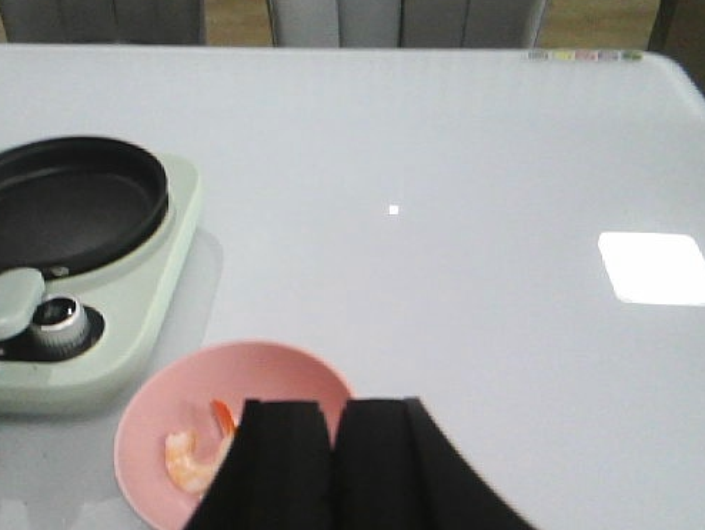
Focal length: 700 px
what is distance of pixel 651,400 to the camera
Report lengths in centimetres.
Approximately 47.7 cm.

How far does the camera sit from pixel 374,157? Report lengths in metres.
Approximately 0.707 m.

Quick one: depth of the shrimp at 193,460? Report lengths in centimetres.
Approximately 41.1 cm.

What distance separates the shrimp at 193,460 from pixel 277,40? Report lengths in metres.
Approximately 0.948 m.

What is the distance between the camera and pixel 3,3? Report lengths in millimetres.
Approximately 1447 mm.

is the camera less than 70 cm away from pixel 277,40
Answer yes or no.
No.

